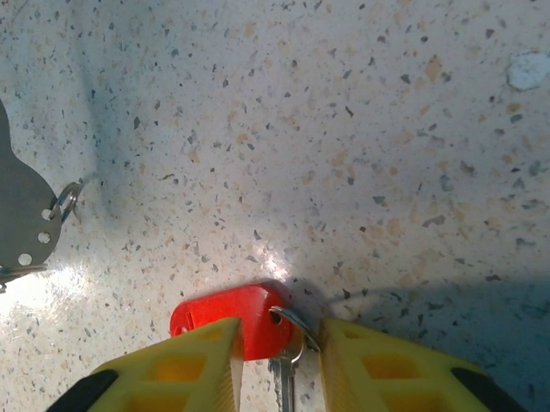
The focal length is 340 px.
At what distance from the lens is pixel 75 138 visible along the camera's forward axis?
14.0 cm

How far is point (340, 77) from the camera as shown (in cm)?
8.7

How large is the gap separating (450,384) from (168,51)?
121 millimetres

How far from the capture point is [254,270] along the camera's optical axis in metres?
0.103

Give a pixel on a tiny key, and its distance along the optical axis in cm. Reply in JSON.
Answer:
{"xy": [258, 321], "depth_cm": 9.7}

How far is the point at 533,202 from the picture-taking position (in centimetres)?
7.0

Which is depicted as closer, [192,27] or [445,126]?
[445,126]

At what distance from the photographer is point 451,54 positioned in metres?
0.076

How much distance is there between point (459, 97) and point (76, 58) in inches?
5.59

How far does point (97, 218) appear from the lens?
13.6 centimetres

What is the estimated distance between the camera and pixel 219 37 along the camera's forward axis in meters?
0.104

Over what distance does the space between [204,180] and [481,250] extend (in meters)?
0.080

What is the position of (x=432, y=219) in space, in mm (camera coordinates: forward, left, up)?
(80, -37, -2)

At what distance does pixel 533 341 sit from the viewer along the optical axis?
0.236ft

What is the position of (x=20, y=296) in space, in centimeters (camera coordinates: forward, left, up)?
(16.7, 12.9, -4.4)

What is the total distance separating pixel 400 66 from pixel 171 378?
0.089 meters

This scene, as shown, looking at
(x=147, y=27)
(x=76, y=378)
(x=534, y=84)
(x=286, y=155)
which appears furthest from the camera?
(x=76, y=378)

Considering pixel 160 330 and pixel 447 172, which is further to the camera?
pixel 160 330

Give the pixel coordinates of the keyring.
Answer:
(21, 219)
